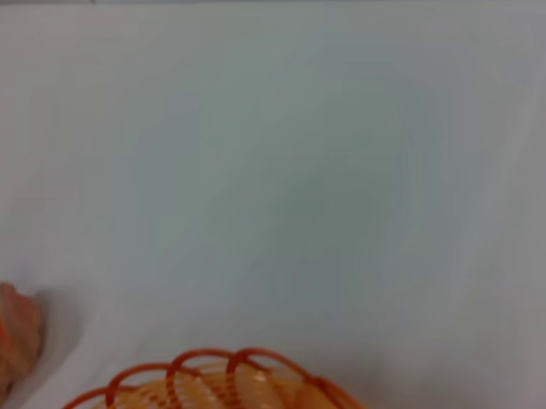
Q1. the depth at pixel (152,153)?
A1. About 42.0 cm

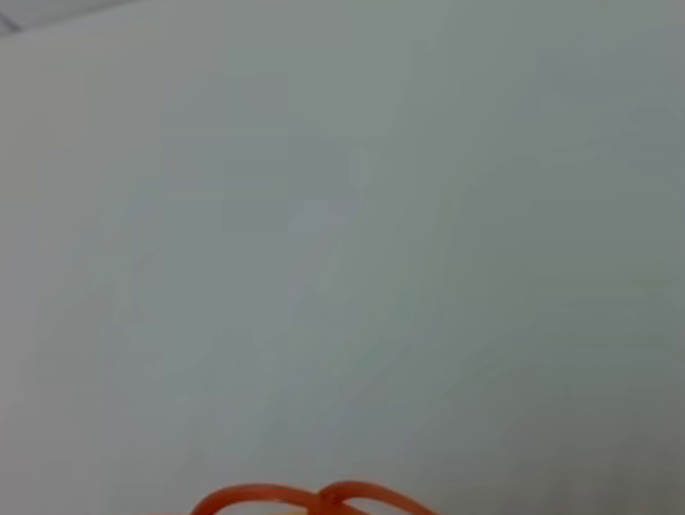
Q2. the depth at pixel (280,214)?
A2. About 38.9 cm

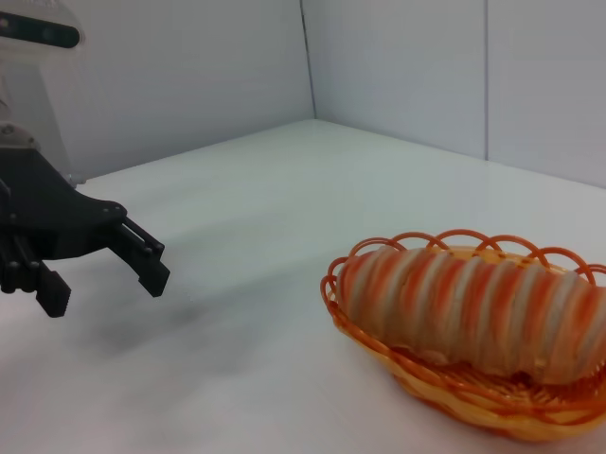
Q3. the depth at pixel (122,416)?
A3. About 35.3 cm

